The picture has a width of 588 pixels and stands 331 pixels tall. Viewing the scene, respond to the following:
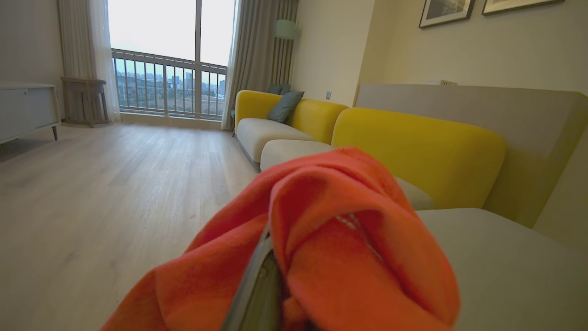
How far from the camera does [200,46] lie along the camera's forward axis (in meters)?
3.59

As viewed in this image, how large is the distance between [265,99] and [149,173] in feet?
5.64

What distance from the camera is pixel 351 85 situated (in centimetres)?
232.0

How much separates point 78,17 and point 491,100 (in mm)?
4212

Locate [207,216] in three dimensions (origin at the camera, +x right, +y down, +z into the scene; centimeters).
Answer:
(-47.2, 28.4, 124.6)

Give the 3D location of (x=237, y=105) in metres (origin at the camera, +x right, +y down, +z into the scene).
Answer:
(-0.717, -0.764, 2.933)

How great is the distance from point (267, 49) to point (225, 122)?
1.34 metres

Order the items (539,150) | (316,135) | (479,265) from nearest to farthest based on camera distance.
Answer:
(479,265), (539,150), (316,135)

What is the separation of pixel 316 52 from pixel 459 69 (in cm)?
183.2

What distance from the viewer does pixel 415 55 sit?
6.722 feet

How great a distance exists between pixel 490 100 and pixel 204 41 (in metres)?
3.83

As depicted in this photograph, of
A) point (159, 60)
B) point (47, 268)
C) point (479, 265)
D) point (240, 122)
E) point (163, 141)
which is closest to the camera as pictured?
point (479, 265)

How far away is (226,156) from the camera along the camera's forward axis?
7.668 feet

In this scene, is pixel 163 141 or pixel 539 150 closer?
pixel 539 150

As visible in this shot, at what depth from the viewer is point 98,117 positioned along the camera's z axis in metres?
2.92

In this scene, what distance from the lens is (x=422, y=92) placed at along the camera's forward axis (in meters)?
1.46

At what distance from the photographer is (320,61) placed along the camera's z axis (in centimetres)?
292.2

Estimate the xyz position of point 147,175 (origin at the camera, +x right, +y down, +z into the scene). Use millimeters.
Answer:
(-1065, 79, 1648)

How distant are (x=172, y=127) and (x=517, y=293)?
3.74 metres

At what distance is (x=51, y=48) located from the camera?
2.49 m

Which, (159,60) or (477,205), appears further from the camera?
(159,60)

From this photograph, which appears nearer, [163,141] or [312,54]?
[163,141]

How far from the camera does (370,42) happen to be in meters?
2.17
